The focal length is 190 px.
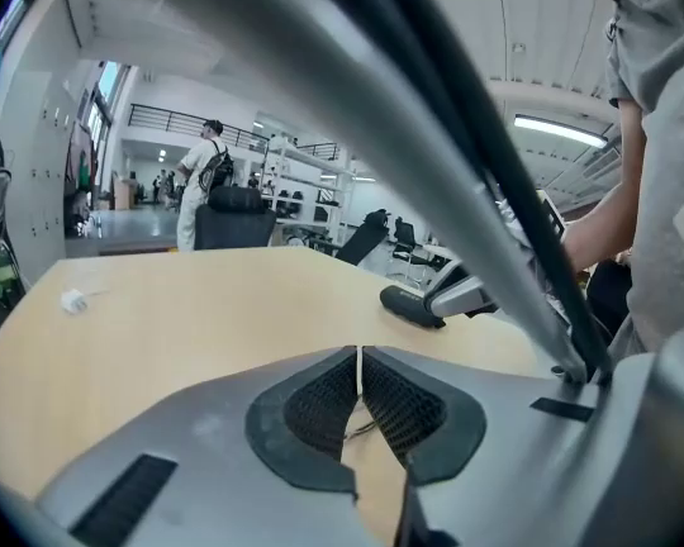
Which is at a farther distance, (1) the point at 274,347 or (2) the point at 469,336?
(2) the point at 469,336

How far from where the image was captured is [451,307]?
7.24 inches

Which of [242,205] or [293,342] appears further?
[242,205]

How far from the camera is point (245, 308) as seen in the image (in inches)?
14.65

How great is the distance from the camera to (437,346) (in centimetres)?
34.9

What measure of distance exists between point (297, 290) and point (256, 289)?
4.00 inches

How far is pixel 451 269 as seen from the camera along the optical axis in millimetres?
226

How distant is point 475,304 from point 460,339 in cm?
26.2

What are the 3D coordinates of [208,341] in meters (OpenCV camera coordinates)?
(-0.206, 0.107, 0.262)

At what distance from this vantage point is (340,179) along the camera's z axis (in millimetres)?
4270

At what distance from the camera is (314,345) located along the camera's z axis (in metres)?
0.313

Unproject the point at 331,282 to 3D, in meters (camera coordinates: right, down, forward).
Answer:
(-0.033, 0.029, 0.584)

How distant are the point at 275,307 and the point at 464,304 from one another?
1.156ft

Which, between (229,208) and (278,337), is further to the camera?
(229,208)

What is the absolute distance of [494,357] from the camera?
0.314 m

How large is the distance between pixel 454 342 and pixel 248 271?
57.1 centimetres

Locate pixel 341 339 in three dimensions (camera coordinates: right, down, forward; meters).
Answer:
(-0.002, 0.120, 0.338)

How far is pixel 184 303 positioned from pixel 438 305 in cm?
43.9

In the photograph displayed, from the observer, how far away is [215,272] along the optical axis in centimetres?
48.6

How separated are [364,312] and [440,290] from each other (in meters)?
0.252

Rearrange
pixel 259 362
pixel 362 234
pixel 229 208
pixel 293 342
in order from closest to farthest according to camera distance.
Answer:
pixel 259 362
pixel 293 342
pixel 229 208
pixel 362 234

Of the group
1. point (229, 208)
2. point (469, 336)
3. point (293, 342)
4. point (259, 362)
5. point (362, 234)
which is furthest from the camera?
point (362, 234)

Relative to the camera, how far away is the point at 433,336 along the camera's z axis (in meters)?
0.383
